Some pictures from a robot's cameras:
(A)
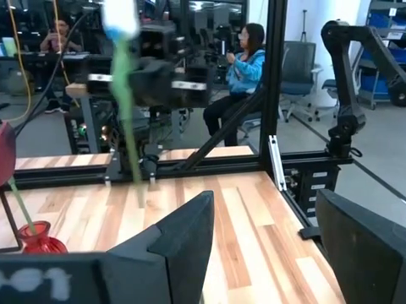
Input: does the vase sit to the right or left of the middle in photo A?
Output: left
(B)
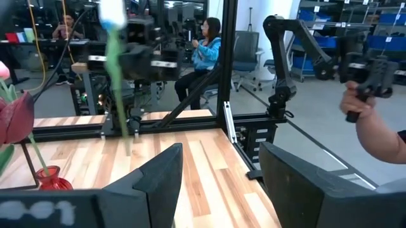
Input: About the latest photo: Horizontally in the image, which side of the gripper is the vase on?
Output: left
